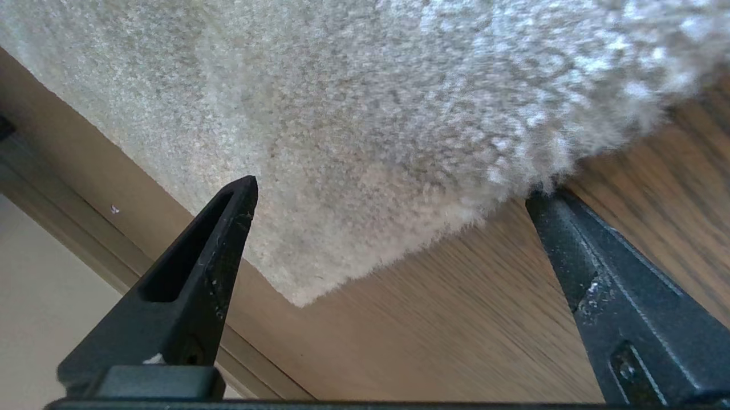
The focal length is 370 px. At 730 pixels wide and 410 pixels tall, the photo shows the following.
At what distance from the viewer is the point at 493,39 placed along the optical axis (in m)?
0.088

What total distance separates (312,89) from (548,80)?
77 millimetres

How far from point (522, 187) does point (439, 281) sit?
0.287 ft

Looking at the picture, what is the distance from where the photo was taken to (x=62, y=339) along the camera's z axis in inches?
21.61

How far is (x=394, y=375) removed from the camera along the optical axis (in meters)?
0.316

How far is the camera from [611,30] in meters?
0.074

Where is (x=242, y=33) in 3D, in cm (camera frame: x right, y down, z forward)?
(-4.7, -6.4, 13.5)

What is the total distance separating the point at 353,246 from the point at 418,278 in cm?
3.9

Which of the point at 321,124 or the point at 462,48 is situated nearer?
the point at 462,48

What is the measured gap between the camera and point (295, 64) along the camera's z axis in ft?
0.418

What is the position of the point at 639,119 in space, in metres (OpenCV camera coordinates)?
(0.061, -0.019, 0.083)

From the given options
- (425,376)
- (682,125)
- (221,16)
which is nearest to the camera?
(682,125)

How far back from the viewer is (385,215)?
15.3 centimetres

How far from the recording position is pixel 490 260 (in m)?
0.156

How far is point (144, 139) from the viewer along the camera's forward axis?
25.5cm

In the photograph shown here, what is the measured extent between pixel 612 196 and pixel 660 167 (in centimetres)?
1.5

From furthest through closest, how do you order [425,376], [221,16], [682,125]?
[425,376], [221,16], [682,125]

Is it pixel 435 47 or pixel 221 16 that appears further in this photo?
pixel 221 16

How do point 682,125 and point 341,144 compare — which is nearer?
point 682,125

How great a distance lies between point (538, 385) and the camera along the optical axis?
20.0 centimetres

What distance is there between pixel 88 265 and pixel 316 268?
1.822 ft

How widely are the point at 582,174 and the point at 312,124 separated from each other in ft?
0.310

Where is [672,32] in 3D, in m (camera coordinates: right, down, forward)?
(0.057, -0.033, 0.068)
